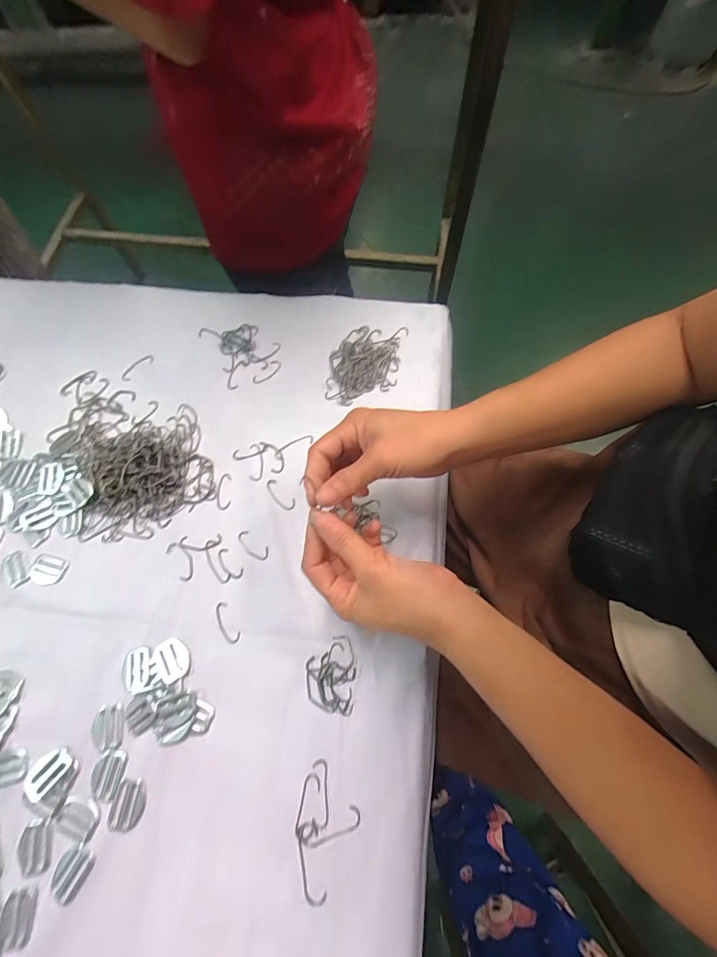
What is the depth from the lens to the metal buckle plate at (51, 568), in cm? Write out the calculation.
Opposite edges: (29, 570), (67, 570)
Real size parallel to the image plane: about 3.7 cm
Size in the image = 67 - 29 = 38 px
Focal length: about 380 px
Depth = focal length * real size / size in the image = 380 * 3.7 / 38 = 37.0 cm
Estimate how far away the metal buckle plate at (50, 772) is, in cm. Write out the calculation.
Opposite edges: (23, 792), (77, 760)
Real size parallel to the image plane: about 5.1 cm
Size in the image = sqrt((77 - 23)^2 + (792 - 760)^2) = 63 px
Depth = focal length * real size / size in the image = 380 * 5.1 / 63 = 30.8 cm
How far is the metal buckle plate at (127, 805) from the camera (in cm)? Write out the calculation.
Opposite edges: (137, 779), (119, 832)
Real size parallel to the image plane: about 4.3 cm
Size in the image = sqrt((137 - 119)^2 + (832 - 779)^2) = 56 px
Depth = focal length * real size / size in the image = 380 * 4.3 / 56 = 29.2 cm
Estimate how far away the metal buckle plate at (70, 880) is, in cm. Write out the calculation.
Opposite edges: (88, 847), (56, 903)
Real size parallel to the image plane: about 4.7 cm
Size in the image = sqrt((88 - 56)^2 + (903 - 847)^2) = 64 px
Depth = focal length * real size / size in the image = 380 * 4.7 / 64 = 27.9 cm
